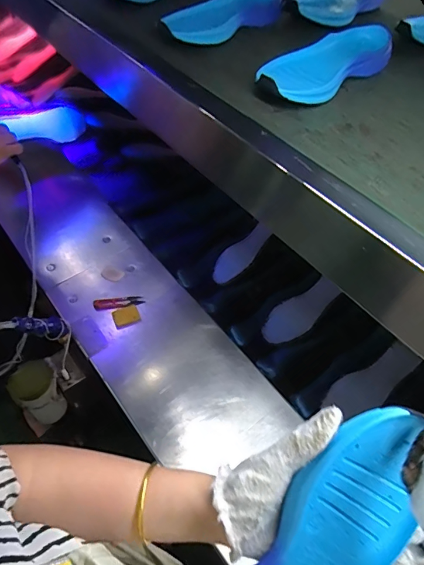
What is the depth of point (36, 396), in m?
0.773
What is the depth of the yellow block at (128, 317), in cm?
82.4
